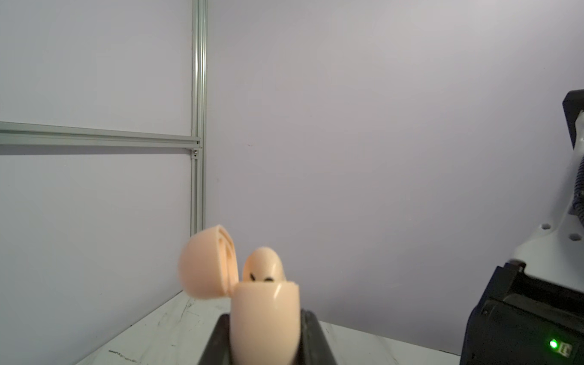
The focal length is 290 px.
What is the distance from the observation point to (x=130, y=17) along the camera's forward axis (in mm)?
579

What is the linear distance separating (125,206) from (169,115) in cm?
24.0

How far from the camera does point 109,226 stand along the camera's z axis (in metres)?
0.58

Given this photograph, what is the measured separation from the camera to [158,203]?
0.71m

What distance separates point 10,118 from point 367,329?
2.685ft

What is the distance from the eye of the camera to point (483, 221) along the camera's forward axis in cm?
65.4

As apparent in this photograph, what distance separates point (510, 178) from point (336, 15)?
0.50 m

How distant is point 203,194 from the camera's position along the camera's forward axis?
84.9 cm

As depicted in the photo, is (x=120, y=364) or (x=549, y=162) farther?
(x=549, y=162)

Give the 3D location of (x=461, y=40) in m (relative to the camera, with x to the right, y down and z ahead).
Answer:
(0.353, -0.281, 0.628)

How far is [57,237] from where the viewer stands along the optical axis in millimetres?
481

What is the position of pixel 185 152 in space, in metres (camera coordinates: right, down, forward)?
(-0.303, -0.082, 0.793)

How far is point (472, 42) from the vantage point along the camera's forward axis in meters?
0.62

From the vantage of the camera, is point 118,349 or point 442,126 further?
point 442,126

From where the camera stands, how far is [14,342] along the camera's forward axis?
1.420 ft

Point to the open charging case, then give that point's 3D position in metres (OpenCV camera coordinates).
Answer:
(265,353), at (-0.007, 0.041, 0.077)

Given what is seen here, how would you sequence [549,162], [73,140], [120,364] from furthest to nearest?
[549,162] > [120,364] > [73,140]

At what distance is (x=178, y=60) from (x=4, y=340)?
62.8 centimetres
